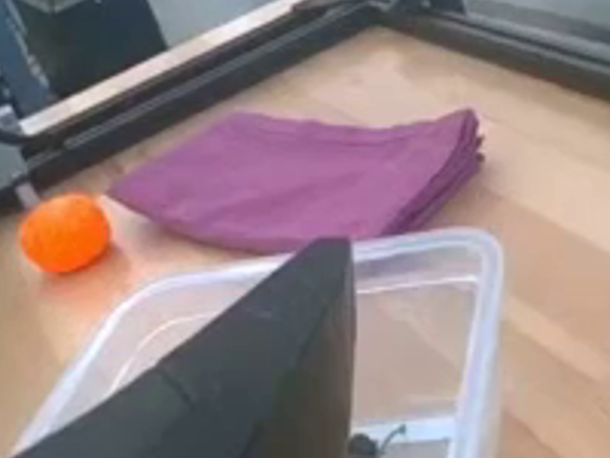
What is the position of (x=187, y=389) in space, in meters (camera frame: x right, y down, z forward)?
(-0.008, 0.011, 0.073)

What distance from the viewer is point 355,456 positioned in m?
0.380

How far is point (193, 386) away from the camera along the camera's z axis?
0.074 meters

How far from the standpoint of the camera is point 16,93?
87.90 inches

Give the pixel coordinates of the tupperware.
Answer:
(361,413)

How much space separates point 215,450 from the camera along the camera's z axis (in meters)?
0.065

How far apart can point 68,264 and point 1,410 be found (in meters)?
0.122

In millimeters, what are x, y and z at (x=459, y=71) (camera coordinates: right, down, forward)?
(114, -116, 717)

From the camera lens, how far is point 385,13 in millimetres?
835

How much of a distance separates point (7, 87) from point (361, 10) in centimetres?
154.1

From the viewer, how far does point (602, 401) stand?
0.389 meters

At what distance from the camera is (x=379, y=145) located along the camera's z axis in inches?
23.61

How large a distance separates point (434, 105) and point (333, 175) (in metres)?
0.125

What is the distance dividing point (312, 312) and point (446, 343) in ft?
1.068

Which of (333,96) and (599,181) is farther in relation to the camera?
(333,96)

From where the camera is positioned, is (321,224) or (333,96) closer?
(321,224)

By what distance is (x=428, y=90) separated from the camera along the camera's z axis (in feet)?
2.323
